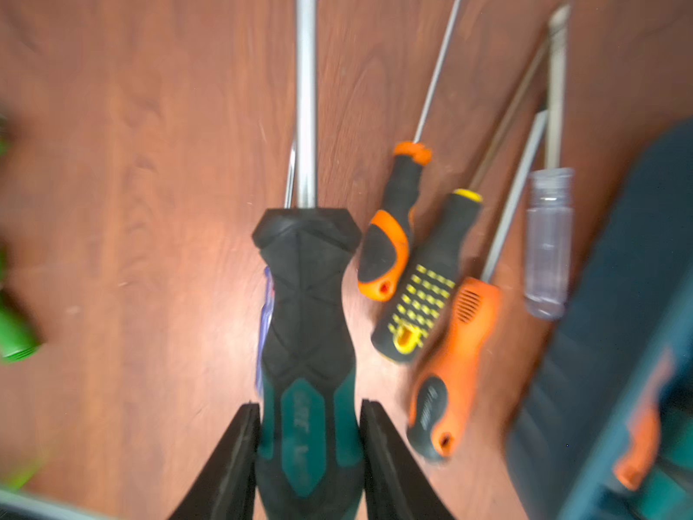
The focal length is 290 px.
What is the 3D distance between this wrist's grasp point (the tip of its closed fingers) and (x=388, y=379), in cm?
10.9

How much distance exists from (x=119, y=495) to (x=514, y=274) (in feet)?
1.07

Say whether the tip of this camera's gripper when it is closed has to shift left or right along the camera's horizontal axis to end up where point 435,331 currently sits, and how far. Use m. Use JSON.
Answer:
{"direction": "right", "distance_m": 0.064}

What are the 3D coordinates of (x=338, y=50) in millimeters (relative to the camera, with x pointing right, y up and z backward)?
(-5, 109, -162)

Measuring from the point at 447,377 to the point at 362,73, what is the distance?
0.17 m

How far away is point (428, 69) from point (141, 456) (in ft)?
1.03

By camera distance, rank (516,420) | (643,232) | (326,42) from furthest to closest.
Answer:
(516,420)
(326,42)
(643,232)

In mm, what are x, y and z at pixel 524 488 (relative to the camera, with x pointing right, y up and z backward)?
(93, -113, -167)

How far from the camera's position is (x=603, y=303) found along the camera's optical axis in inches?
5.93

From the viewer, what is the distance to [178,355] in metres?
0.19

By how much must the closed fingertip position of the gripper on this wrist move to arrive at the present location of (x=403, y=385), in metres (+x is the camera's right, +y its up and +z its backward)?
(0.046, -0.026, -0.101)

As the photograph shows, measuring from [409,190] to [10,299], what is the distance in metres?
0.29

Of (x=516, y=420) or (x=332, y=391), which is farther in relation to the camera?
(x=516, y=420)

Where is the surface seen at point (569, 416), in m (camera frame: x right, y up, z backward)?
(0.103, -0.068, -0.148)

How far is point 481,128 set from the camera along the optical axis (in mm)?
170

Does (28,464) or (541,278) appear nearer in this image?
(541,278)

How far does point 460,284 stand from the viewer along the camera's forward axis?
0.18 meters

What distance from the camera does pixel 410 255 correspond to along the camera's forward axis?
6.62 inches

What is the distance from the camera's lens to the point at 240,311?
188mm

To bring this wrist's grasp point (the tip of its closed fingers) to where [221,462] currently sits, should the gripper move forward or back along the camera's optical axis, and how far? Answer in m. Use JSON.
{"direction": "back", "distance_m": 0.036}

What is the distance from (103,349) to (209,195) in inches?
5.29

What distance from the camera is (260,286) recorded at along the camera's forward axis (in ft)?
0.61

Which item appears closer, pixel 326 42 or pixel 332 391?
pixel 332 391

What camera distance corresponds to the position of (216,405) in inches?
7.89

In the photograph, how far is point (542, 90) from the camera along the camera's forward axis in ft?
0.55

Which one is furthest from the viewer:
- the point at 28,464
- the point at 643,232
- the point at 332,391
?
the point at 28,464

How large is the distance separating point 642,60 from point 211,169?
240mm
